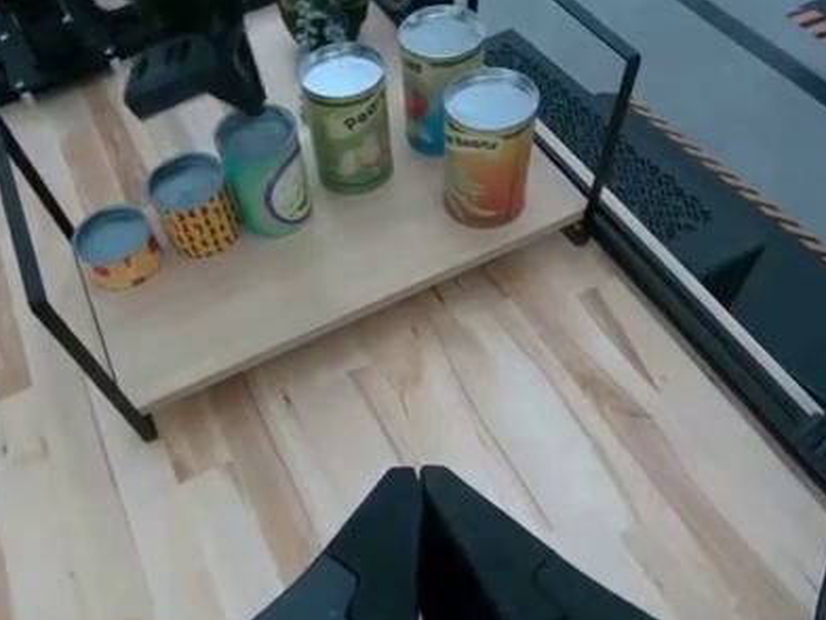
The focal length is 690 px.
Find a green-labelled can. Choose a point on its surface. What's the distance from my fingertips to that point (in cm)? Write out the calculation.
Where the fingertips would meet: pixel (419, 499), depth ≈ 10.9 cm
Green-labelled can: pixel (256, 138), depth ≈ 52.7 cm
Forward = object depth - fingertip depth = 52.7 - 10.9 = 41.8 cm
Right of the fingertips ≈ -8.5 cm
Down from the fingertips ≈ -20.7 cm
Straight-line distance = sqrt(forward^2 + right^2 + down^2) = sqrt(41.8^2 + (-8.5)^2 + (-20.7)^2) = 47.4 cm
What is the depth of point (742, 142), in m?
1.81
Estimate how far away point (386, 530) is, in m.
0.08
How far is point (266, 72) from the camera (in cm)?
76.5
